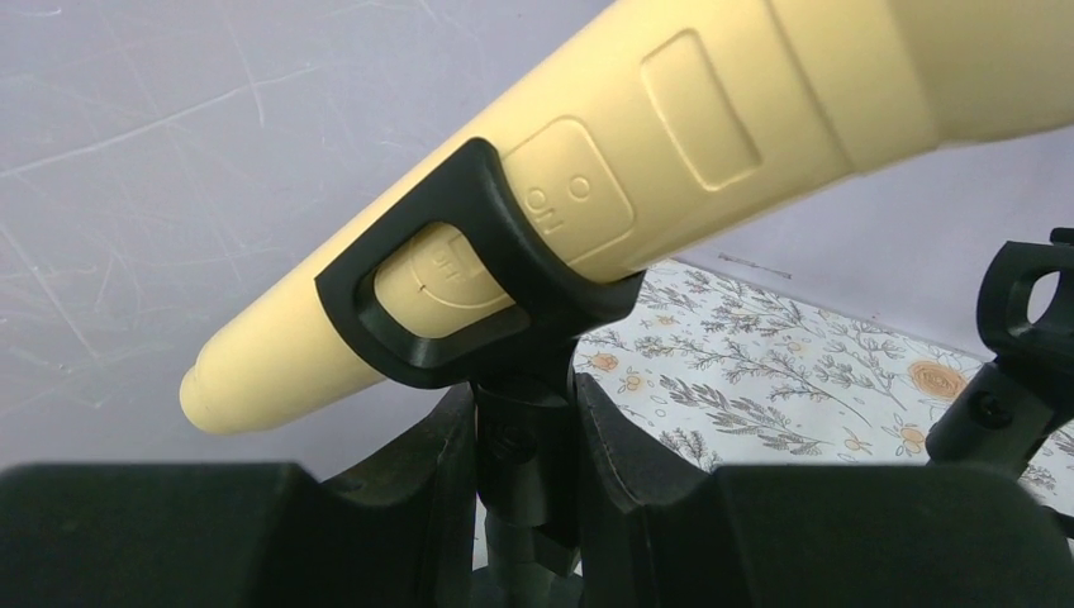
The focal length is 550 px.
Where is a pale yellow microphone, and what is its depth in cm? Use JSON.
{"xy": [706, 107], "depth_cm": 6.8}
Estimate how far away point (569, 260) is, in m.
0.086
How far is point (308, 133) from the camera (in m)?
0.210
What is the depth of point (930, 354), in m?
0.398
